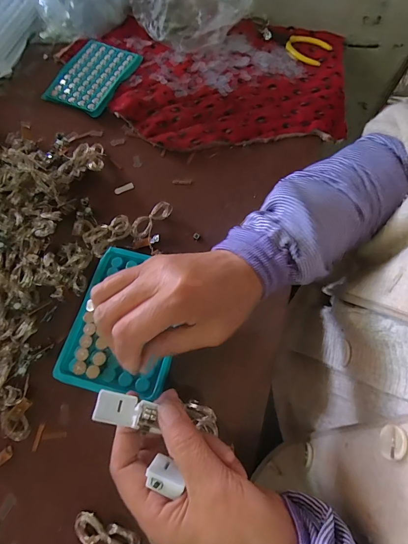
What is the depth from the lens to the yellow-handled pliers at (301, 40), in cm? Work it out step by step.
Edge pixels: (271, 34), (332, 49)
True size across the line of sight ≈ 9.5 cm
Size in pixels = √((332 − 271)² + (49 − 34)²) = 63 px
Focal length ≈ 320 px
Distance from the camera = focal length × true size / size in pixels = 320 × 9.5 / 63 = 48.3 cm
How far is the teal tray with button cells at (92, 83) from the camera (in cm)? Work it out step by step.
Edge pixels: (42, 98), (142, 58)
True size across the line of sight ≈ 15.6 cm
Size in pixels = √((142 − 42)² + (98 − 58)²) = 108 px
Distance from the camera = focal length × true size / size in pixels = 320 × 15.6 / 108 = 46.2 cm
